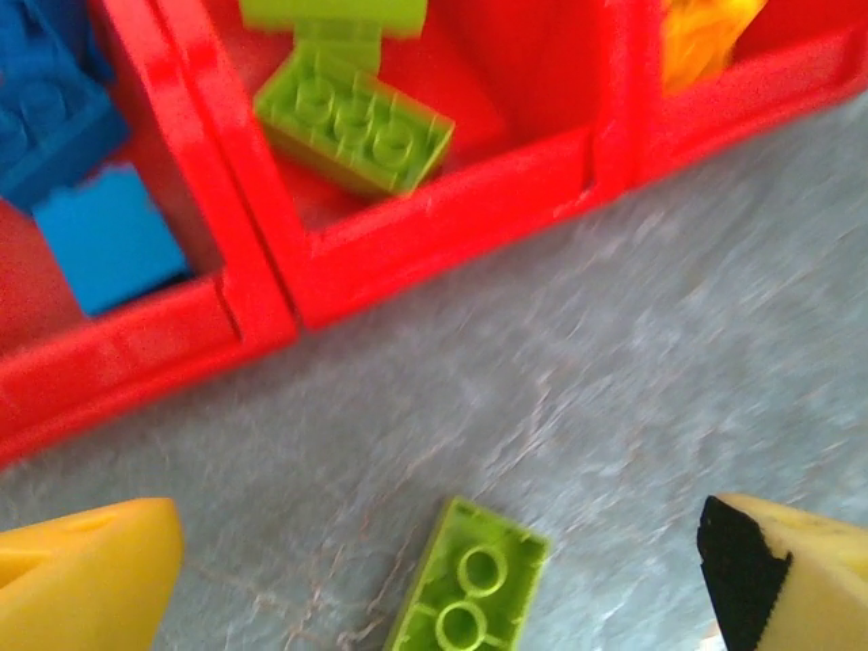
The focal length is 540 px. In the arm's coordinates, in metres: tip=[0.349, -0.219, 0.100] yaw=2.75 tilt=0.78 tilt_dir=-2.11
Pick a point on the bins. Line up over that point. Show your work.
Bins: pixel (448, 225)
Going straight down, the gripper lands at: (399, 515)
Error right in the picture ~ 0.011 m
Error up in the picture ~ 0.084 m
Picture right, in the arm's axes = (cos(yaw), sin(yaw)) = (cos(2.75), sin(2.75)) = (-0.924, 0.382)
Picture up, in the arm's axes = (-sin(yaw), cos(yaw)) = (-0.382, -0.924)
Move = error right * picture right + error up * picture up = 0.011 * (-0.924, 0.382) + 0.084 * (-0.382, -0.924) = (-0.042, -0.073) m
Target = tip + move = (0.349, -0.219) + (-0.042, -0.073) = (0.307, -0.292) m
Distance to move = sqrt((-0.042)**2 + (-0.073)**2) = 0.084 m
Lined up before the move (within 0.02 m)? 0.084 >= 0.02, so no
